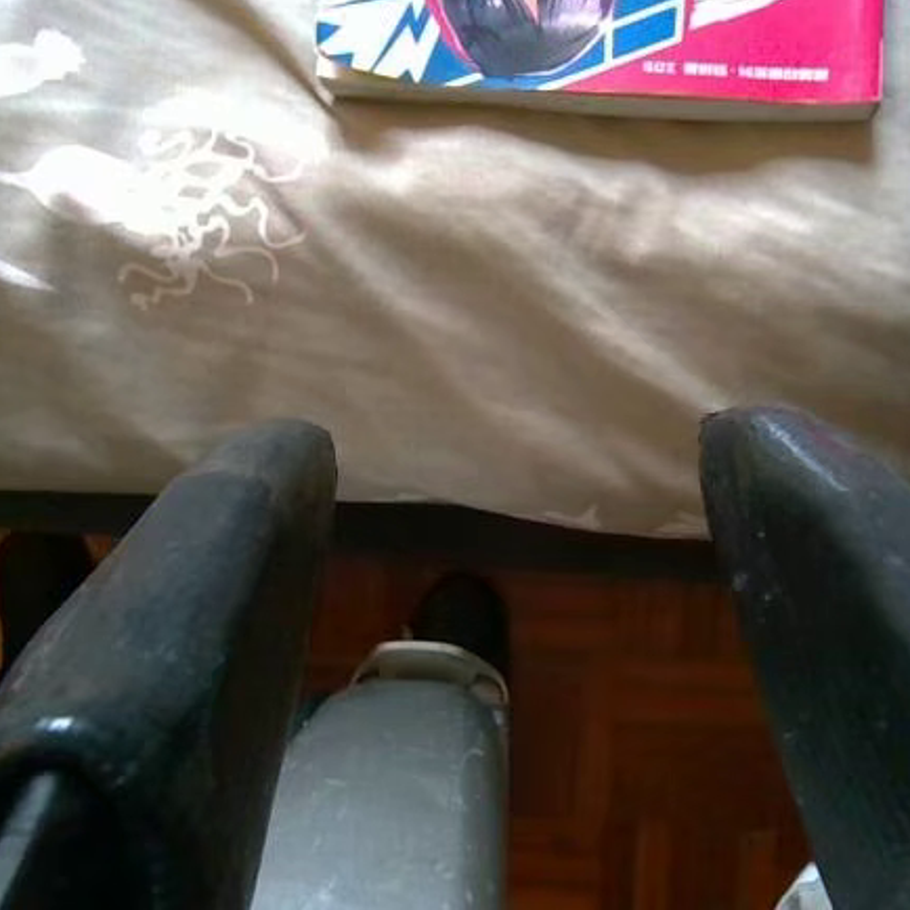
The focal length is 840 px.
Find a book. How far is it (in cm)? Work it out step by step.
Position in the image: (632, 9)
Edge pixels: (317, 11), (881, 11)
Apparent size = 881 - 317 = 564 px
True size ≈ 15.4 cm
Distance = focal length * true size / apparent size = 840 * 15.4 / 564 = 22.9 cm
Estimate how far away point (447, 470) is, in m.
0.273
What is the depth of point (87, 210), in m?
0.246
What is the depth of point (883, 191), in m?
0.228
